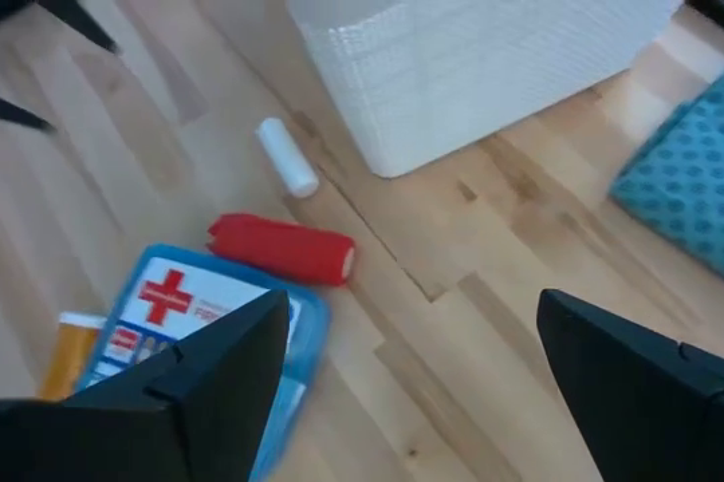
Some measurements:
Question: does the tool need to go right to center on the red wrap roll at 300,253
Write 1 for yes and 0 for no.
Answer: 0

Question: The red wrap roll at 300,253: still ahead of the fingertips after they advance 100 mm in the direction they face? Write 1 for yes and 0 for no.
Answer: 1

